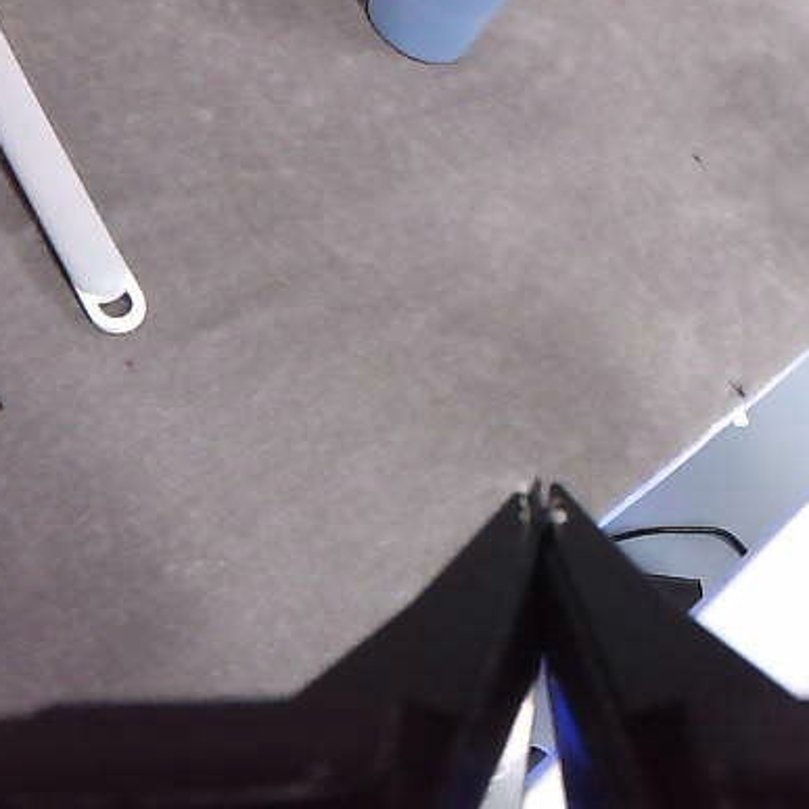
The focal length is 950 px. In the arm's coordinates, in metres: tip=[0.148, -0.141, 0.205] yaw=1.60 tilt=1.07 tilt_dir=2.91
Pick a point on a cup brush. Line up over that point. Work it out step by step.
Cup brush: at (17, 120)
Spot straight below the gripper: (250, 801)
Offset right in the image ~ -0.125 m
Offset up in the image ~ 0.212 m
Image right, in the arm's axes = (cos(yaw), sin(yaw)) = (cos(1.60), sin(1.60)) = (-0.029, 1.000)
Image up, in the arm's axes = (-sin(yaw), cos(yaw)) = (-1.000, -0.029)
Move = offset right * image right + offset up * image up = -0.125 * (-0.029, 1.000) + 0.212 * (-1.000, -0.029) = (-0.208, -0.131) m
Target = tip + move = (0.148, -0.141) + (-0.208, -0.131) = (-0.060, -0.272) m
Distance to move = sqrt((-0.208)**2 + (-0.131)**2) = 0.246 m
Already lined up (within 0.02 m)? 0.246 >= 0.02, so no
